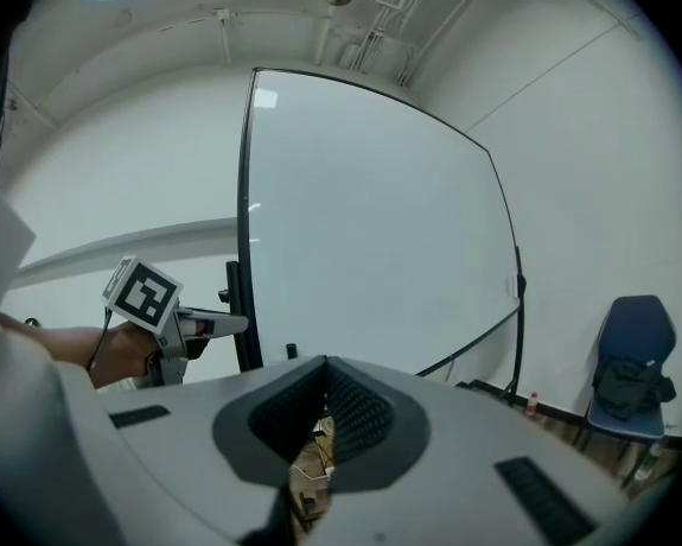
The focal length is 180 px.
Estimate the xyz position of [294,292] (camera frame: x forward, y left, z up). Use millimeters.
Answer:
(273, 72, -31)

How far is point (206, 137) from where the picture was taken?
0.70 m

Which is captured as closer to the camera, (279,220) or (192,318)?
(192,318)

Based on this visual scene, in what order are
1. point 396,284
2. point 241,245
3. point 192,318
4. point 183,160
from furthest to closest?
point 183,160 > point 396,284 > point 241,245 > point 192,318

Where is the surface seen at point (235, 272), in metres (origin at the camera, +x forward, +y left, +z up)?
(0.241, 0.157, 0.000)

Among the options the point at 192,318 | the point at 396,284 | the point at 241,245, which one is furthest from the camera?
the point at 396,284

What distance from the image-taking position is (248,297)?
246mm

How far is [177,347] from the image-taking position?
167mm

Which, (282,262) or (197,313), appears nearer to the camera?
(197,313)

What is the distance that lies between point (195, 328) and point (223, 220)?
72.7 centimetres

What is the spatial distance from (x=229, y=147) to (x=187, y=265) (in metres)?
0.67

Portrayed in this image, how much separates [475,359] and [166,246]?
7.123 feet

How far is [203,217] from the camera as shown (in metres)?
0.69

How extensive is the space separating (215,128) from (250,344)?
121.5 cm

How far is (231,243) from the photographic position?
0.81 metres

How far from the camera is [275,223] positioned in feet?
0.87

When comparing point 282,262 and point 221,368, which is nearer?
point 282,262

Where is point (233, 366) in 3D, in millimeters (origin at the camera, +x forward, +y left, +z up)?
(753, 534, -474)

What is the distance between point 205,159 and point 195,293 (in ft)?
2.34

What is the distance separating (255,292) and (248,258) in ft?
0.17

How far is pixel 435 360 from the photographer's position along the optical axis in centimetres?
44.5

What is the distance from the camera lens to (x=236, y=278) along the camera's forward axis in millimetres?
241

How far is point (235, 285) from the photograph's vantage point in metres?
0.24
